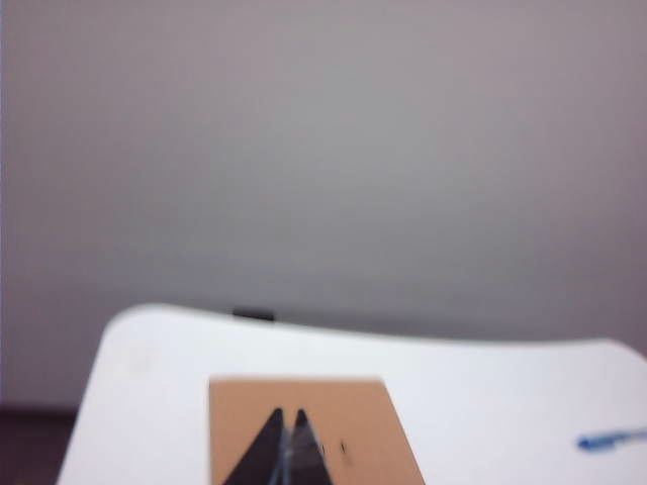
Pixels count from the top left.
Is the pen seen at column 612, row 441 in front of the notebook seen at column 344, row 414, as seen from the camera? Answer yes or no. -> No
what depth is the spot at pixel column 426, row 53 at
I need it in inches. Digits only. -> 27.9
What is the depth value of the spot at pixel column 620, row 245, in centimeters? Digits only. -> 102.0
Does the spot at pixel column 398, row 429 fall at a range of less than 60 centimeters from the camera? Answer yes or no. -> Yes
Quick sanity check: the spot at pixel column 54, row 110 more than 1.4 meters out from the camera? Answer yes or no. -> No
